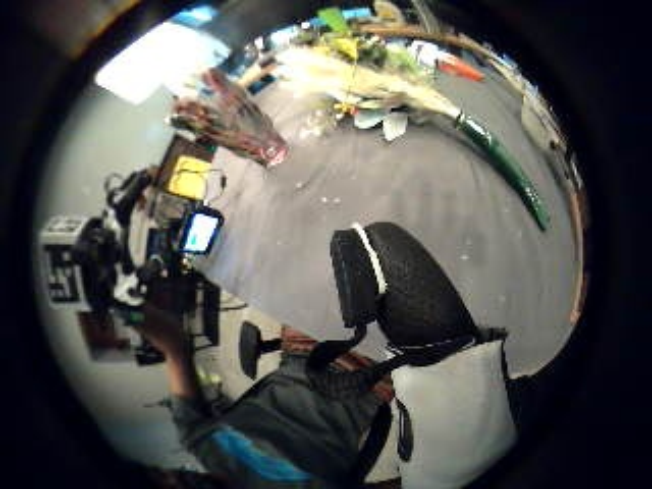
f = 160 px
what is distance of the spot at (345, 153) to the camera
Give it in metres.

0.217

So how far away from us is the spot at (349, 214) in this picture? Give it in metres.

0.207

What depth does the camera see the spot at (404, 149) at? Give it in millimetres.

172

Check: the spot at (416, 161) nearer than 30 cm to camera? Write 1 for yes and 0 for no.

1

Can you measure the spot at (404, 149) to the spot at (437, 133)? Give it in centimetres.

6.1

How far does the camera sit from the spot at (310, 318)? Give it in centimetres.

22.1

